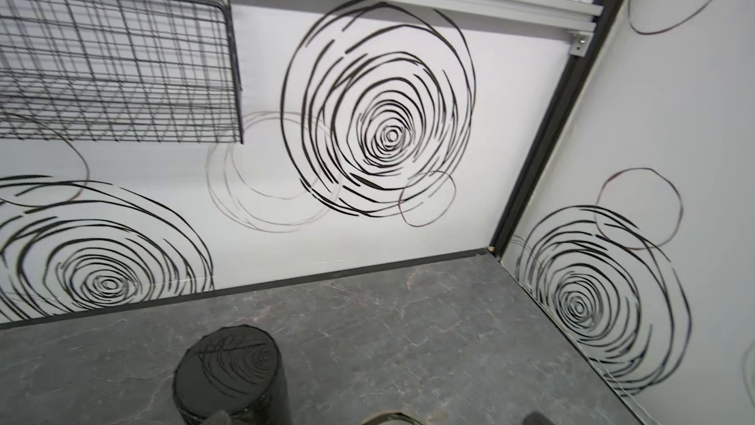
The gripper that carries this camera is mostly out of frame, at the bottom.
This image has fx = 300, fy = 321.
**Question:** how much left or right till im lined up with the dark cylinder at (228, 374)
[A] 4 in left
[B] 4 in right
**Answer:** [A]

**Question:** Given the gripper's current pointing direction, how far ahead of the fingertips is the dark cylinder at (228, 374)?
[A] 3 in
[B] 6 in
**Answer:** [A]

